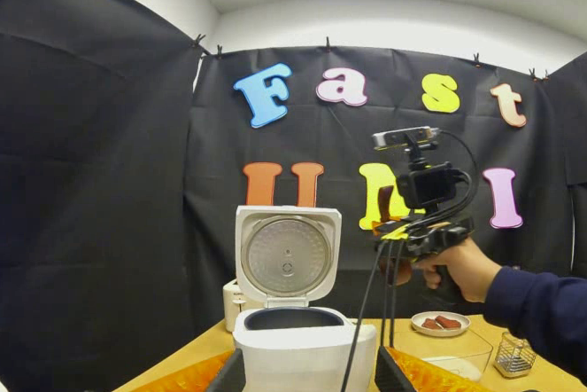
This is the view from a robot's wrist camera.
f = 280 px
1. In the picture, is moving to the small white plate at pixel x=427, y=315 from the centre a move towards or away from the right edge?
towards
2. For someone being photographed and looking back at this camera, is the small white plate at pixel x=427, y=315 on their left or right?
left
